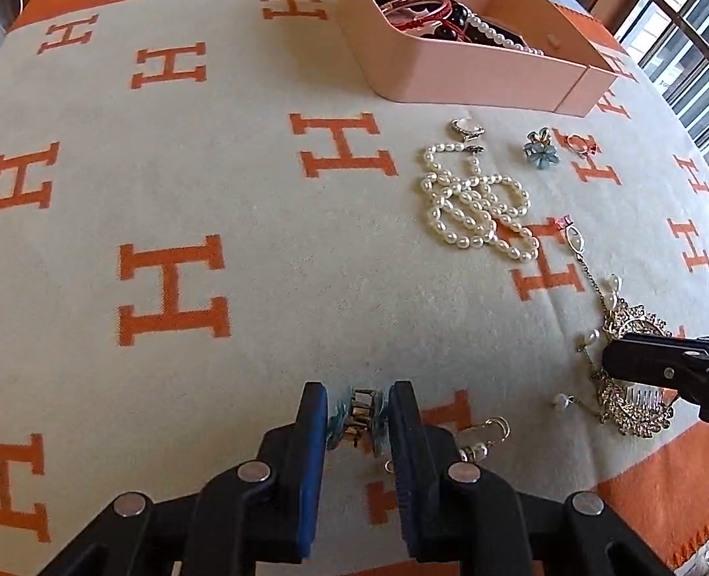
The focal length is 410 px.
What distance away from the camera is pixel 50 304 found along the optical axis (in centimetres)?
13.7

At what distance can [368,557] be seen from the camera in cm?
12.6

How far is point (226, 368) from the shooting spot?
14.4 centimetres

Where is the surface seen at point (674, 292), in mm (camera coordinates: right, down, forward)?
(214, 2, 210)

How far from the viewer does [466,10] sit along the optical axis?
229 mm

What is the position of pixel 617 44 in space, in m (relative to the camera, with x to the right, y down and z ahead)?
(0.334, -0.310, 0.366)

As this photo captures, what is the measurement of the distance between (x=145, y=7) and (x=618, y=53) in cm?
49.6

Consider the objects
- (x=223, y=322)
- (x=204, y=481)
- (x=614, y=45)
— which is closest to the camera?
(x=204, y=481)

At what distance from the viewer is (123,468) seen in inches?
4.78

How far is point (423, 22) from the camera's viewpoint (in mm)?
214

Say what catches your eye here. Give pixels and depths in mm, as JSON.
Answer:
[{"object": "pink box", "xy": [476, 74], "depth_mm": 206}, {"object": "small blue-petalled clip", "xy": [353, 424], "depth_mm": 133}, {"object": "bed blanket", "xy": [195, 163], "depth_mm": 176}, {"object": "gold ear cuff", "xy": [485, 434], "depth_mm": 152}]

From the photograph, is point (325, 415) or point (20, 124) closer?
point (325, 415)

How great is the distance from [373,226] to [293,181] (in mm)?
43

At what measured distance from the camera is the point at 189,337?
14.6 cm

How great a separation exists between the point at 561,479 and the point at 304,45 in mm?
282

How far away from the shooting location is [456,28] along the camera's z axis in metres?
0.21

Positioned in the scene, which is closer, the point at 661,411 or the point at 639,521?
the point at 639,521

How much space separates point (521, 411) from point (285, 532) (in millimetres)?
126
